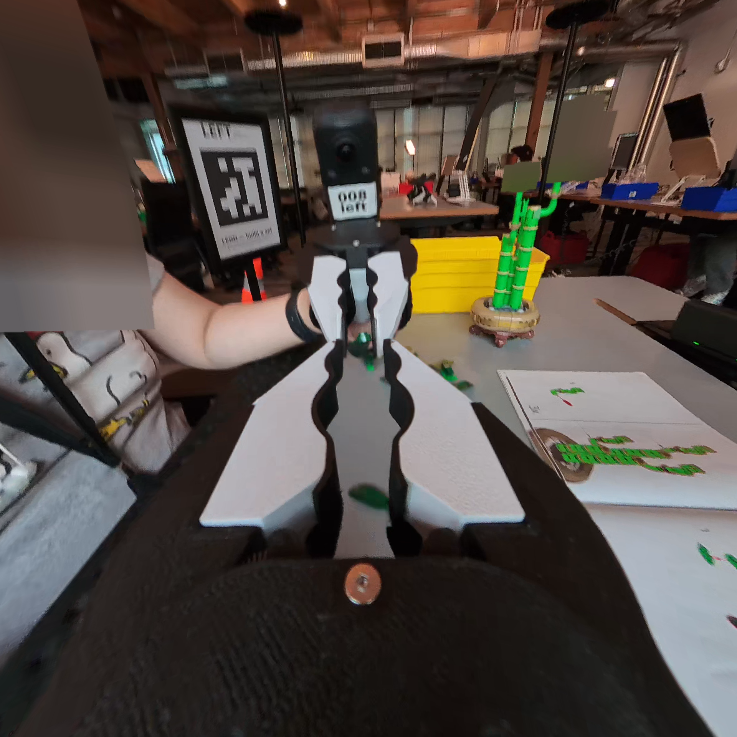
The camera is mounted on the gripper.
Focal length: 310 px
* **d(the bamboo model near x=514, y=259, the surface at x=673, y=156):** 2554mm.
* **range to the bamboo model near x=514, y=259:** 440mm.
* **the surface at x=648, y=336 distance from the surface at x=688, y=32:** 7787mm.
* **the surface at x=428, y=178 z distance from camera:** 1874mm.
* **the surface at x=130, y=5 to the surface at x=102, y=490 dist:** 6780mm.
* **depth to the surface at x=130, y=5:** 4037mm.
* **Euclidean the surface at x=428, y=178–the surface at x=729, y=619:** 2141mm.
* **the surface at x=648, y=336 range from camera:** 480mm.
